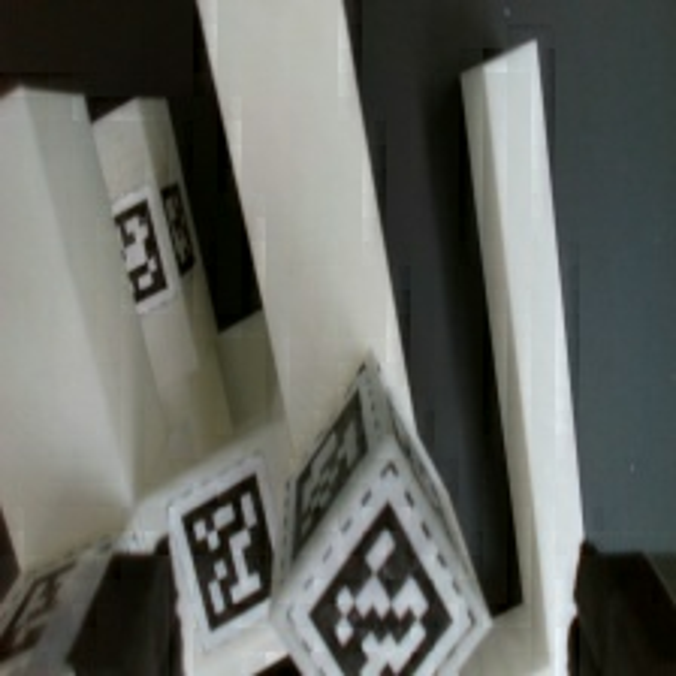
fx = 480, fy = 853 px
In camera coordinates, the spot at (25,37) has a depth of 193 mm.
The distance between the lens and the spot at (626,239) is 219 mm.
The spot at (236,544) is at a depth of 121 mm.
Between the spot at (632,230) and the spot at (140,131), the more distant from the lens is the spot at (632,230).
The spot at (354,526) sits 87 mm from the camera.
